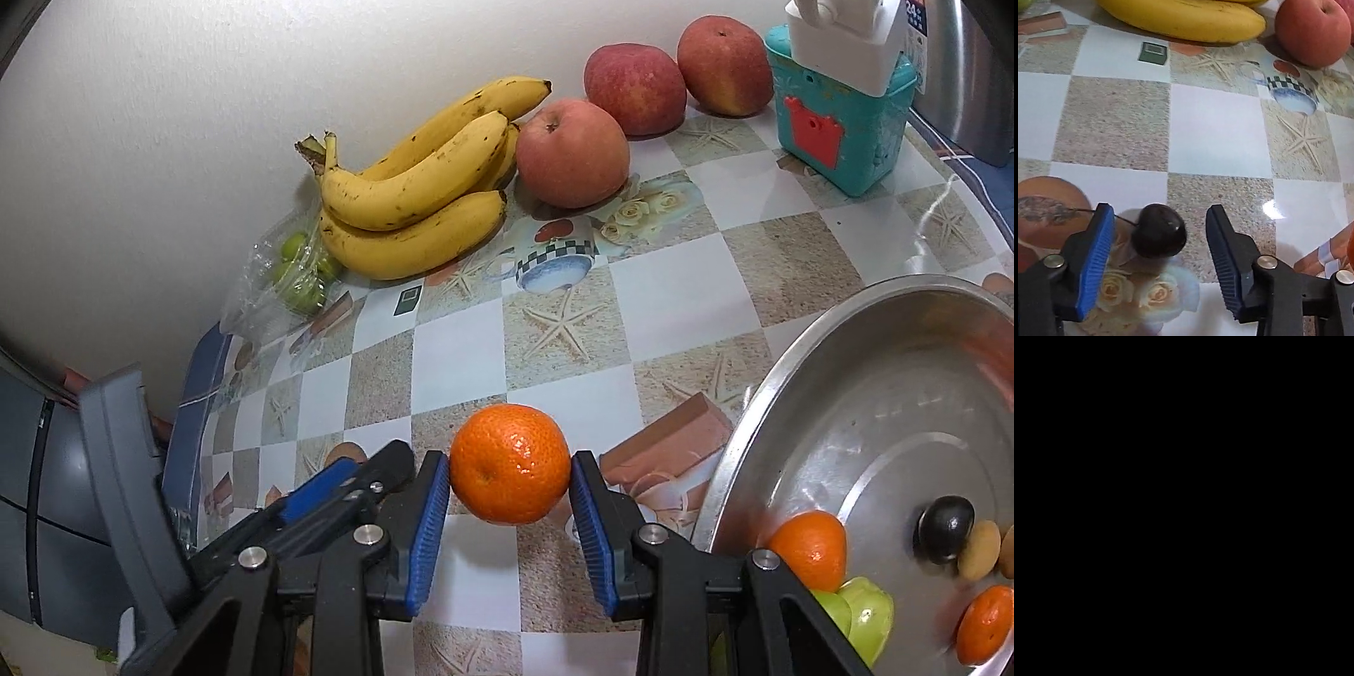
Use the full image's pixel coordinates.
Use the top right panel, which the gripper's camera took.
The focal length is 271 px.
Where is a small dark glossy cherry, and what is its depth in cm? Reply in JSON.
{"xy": [1158, 233], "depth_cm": 12.0}
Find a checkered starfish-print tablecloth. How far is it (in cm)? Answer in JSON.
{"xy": [1109, 129], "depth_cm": 15.9}
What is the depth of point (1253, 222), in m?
0.145
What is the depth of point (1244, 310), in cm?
6.2
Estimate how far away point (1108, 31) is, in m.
0.200
